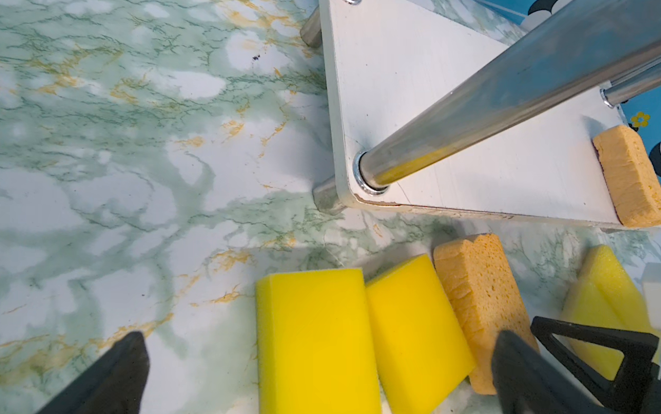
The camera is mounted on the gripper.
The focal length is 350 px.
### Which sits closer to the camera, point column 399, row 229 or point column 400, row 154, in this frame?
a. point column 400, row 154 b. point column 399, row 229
a

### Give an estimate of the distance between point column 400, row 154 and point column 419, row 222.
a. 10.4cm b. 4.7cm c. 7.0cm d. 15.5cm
d

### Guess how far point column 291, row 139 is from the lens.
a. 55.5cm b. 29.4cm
b

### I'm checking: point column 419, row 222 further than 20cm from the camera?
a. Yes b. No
a

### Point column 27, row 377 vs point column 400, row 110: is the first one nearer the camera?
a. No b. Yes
b

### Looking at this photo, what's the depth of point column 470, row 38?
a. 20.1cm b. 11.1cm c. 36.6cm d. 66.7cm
c

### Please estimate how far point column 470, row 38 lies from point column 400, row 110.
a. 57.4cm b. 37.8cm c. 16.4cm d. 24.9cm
c

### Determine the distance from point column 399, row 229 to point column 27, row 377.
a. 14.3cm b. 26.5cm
b

